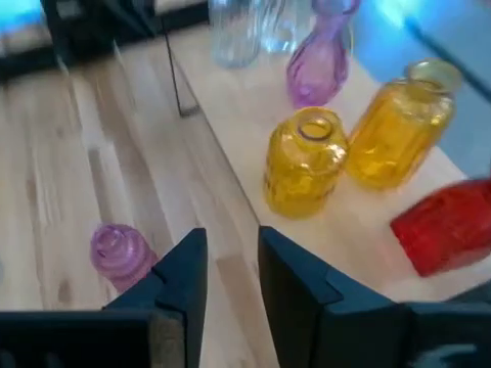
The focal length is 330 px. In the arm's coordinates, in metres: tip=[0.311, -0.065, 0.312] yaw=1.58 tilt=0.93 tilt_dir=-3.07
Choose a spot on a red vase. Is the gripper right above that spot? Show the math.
Red vase: at (464, 220)
Where the gripper would land: (237, 352)
Gap right in the picture ≈ 0.154 m
Gap up in the picture ≈ 0.055 m
Picture right, in the arm's axes = (cos(yaw), sin(yaw)) = (cos(1.58), sin(1.58)) = (-0.009, 1.000)
Picture up, in the arm's axes = (-sin(yaw), cos(yaw)) = (-1.000, -0.009)
Move = gap right × picture right + gap up × picture up = 0.154 × (-0.009, 1.000) + 0.055 × (-1.000, -0.009) = (-0.056, 0.154) m
Goal = tip + move = (0.311, -0.065) + (-0.056, 0.154) = (0.255, 0.089) m
Length of the move = √((-0.056)² + 0.154²) = 0.164 m
Lined up (within 0.02 m)? 0.164 ≥ 0.02, so no
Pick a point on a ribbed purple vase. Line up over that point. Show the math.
Ribbed purple vase: at (316, 70)
Where the gripper would land: (237, 352)
Gap right in the picture ≈ 0.091 m
Gap up in the picture ≈ 0.227 m
Picture right, in the arm's axes = (cos(yaw), sin(yaw)) = (cos(1.58), sin(1.58)) = (-0.009, 1.000)
Picture up, in the arm's axes = (-sin(yaw), cos(yaw)) = (-1.000, -0.009)
Move = gap right × picture right + gap up × picture up = 0.091 × (-0.009, 1.000) + 0.227 × (-1.000, -0.009) = (-0.228, 0.089) m
Goal = tip + move = (0.311, -0.065) + (-0.228, 0.089) = (0.083, 0.024) m
Length of the move = √((-0.228)² + 0.089²) = 0.245 m
Already lined up (within 0.02 m)? 0.245 ≥ 0.02, so no
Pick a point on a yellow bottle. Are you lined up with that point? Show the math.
Yellow bottle: at (403, 123)
Where the gripper would land: (237, 352)
Gap right in the picture ≈ 0.131 m
Gap up in the picture ≈ 0.128 m
Picture right, in the arm's axes = (cos(yaw), sin(yaw)) = (cos(1.58), sin(1.58)) = (-0.009, 1.000)
Picture up, in the arm's axes = (-sin(yaw), cos(yaw)) = (-1.000, -0.009)
Move = gap right × picture right + gap up × picture up = 0.131 × (-0.009, 1.000) + 0.128 × (-1.000, -0.009) = (-0.129, 0.130) m
Goal = tip + move = (0.311, -0.065) + (-0.129, 0.130) = (0.182, 0.065) m
Length of the move = √((-0.129)² + 0.130²) = 0.183 m
Lined up (within 0.02 m)? 0.183 ≥ 0.02, so no
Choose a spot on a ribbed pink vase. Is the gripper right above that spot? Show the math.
Ribbed pink vase: at (124, 259)
Where the gripper would land: (237, 352)
Gap right in the picture ≈ -0.111 m
Gap up in the picture ≈ 0.076 m
Picture right, in the arm's axes = (cos(yaw), sin(yaw)) = (cos(1.58), sin(1.58)) = (-0.009, 1.000)
Picture up, in the arm's axes = (-sin(yaw), cos(yaw)) = (-1.000, -0.009)
Move = gap right × picture right + gap up × picture up = -0.111 × (-0.009, 1.000) + 0.076 × (-1.000, -0.009) = (-0.075, -0.112) m
Goal = tip + move = (0.311, -0.065) + (-0.075, -0.112) = (0.236, -0.177) m
Length of the move = √((-0.075)² + (-0.112)²) = 0.135 m
Lined up (within 0.02 m)? 0.135 ≥ 0.02, so no
